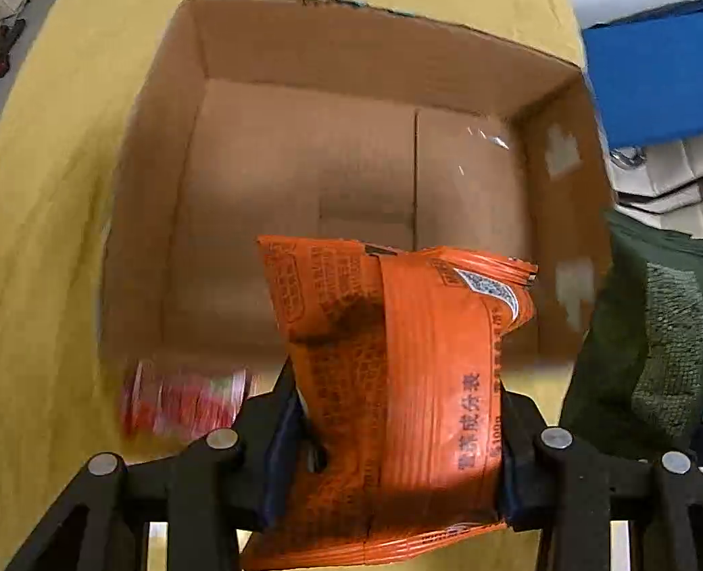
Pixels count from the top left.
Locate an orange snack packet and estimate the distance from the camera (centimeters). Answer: (403, 386), 8.0 cm
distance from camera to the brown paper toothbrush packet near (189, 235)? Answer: I don't see any brown paper toothbrush packet in this image.
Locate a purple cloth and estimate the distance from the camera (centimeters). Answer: There isn't a purple cloth in this view.
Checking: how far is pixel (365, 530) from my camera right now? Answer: About 7.9 cm.
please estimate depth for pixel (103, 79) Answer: About 31.3 cm.
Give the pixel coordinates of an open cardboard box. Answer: (356, 197)
